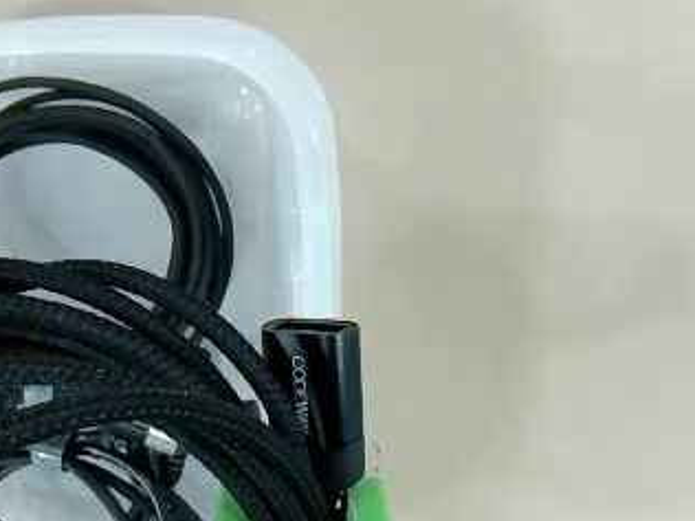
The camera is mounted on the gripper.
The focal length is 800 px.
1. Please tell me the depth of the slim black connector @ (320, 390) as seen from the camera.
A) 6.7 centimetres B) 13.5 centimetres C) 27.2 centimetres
B)
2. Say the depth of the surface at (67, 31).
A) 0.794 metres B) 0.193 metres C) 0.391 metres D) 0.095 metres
B)
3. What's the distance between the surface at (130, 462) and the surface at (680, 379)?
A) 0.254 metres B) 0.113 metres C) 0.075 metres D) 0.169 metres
A)
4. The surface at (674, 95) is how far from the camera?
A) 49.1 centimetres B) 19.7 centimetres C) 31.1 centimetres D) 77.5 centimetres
C)
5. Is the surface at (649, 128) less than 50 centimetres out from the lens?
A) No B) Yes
B)
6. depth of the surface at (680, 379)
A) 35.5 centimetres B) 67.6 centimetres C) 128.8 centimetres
A)
